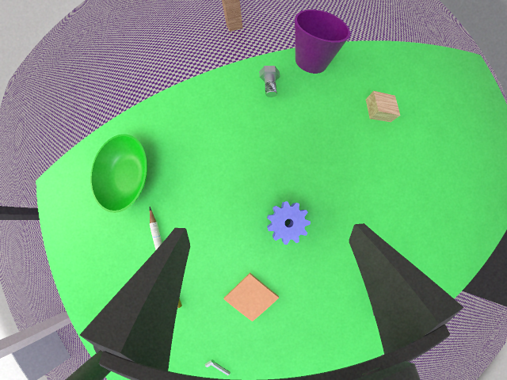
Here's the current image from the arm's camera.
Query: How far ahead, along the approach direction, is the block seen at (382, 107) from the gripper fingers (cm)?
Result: Around 16.7cm
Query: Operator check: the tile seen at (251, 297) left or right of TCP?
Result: Left
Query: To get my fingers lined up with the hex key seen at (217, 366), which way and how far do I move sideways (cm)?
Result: Left by 6.6cm
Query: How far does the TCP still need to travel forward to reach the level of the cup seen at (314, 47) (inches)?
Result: Around 6.8in
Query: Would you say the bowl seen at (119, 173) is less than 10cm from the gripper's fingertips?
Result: Nope
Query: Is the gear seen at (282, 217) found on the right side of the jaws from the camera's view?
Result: Yep
